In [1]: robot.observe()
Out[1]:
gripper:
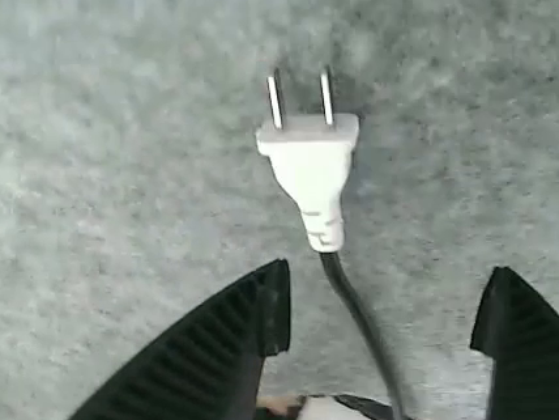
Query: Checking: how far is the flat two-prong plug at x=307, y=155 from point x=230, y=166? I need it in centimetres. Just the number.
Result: 3.2
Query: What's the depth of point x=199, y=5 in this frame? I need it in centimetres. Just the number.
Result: 13.4
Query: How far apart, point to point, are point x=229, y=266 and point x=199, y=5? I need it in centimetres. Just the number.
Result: 9.2
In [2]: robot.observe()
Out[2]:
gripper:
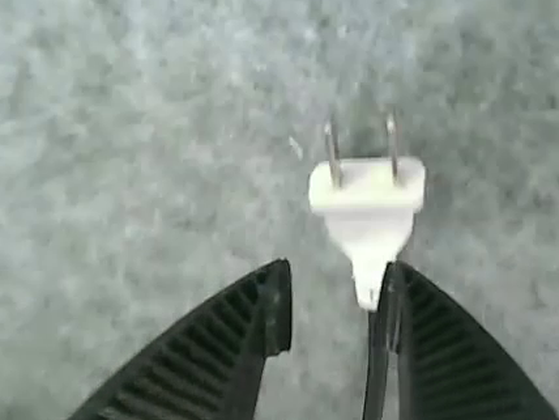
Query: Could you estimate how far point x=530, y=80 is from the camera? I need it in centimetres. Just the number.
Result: 11.5
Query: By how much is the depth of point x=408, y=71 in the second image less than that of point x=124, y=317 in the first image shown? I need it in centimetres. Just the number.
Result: 11.2
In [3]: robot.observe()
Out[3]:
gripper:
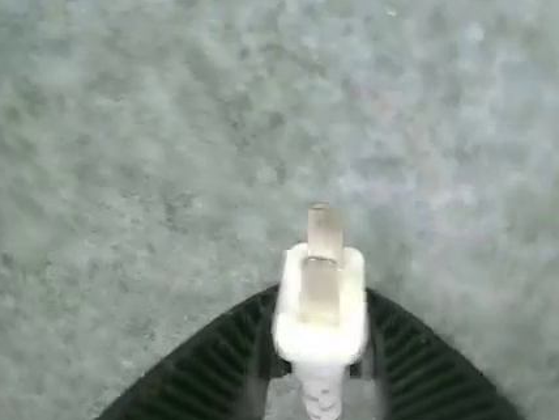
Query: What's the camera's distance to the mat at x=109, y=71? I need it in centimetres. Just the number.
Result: 13.0
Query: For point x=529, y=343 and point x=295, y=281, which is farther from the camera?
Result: point x=529, y=343
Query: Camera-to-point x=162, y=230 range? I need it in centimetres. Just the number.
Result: 14.8
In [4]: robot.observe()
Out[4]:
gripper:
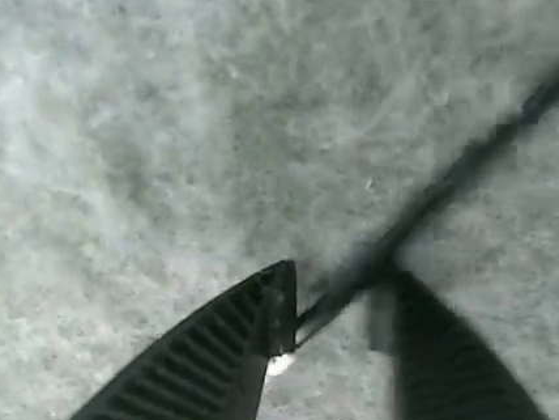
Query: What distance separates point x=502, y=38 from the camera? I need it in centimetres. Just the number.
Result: 9.8
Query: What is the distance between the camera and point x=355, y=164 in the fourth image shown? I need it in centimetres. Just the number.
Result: 11.2
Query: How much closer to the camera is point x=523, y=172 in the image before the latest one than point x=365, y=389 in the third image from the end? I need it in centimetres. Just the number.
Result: 4.4
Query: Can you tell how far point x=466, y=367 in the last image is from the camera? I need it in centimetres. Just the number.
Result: 9.5
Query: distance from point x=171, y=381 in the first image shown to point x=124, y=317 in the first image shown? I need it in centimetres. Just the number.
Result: 14.1
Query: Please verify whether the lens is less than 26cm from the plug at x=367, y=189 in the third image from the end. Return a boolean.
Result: True
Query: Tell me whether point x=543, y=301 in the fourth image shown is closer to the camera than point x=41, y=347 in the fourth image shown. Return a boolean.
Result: True
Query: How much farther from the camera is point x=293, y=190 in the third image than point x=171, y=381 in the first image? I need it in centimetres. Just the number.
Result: 4.0
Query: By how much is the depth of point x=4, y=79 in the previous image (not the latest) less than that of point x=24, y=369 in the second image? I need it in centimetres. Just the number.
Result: 4.8
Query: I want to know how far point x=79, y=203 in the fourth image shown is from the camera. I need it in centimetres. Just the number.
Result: 12.4
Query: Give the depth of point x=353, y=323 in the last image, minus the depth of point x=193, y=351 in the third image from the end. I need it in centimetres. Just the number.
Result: 2.3
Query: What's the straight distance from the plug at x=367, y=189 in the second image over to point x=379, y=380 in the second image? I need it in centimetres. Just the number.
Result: 6.4
